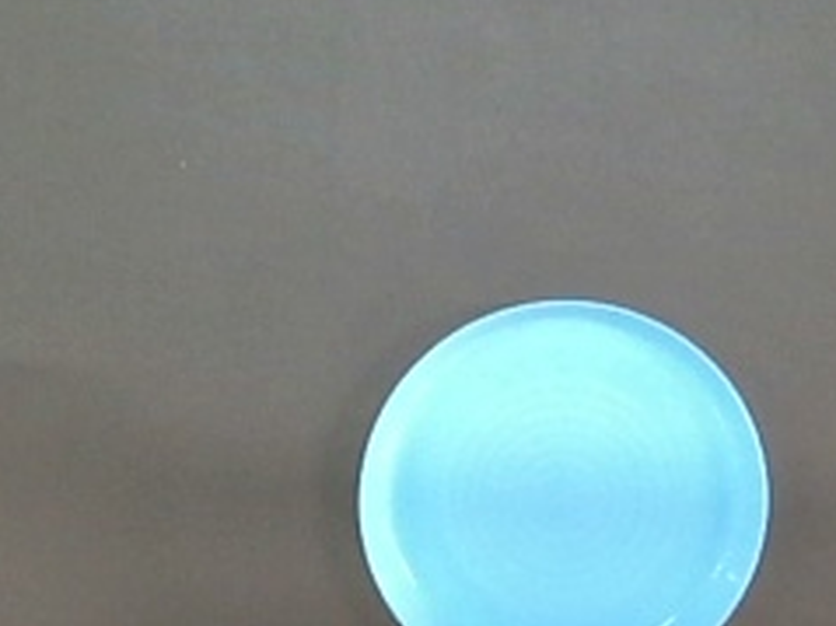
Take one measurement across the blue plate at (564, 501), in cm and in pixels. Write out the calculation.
Real size ≈ 18.4 cm
Edge pixels: (358, 501), (767, 501)
Apparent size = 767 - 358 = 409 px
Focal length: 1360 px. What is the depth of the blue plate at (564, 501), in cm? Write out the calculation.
Distance = focal length * real size / apparent size = 1360 * 18.4 / 409 = 61.2 cm
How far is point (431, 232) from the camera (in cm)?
60.4
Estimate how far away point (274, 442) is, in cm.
62.0
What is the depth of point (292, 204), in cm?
60.1
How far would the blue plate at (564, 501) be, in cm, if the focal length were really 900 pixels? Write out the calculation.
Distance = focal length * real size / apparent size = 900 * 18.4 / 409 = 40.5 cm
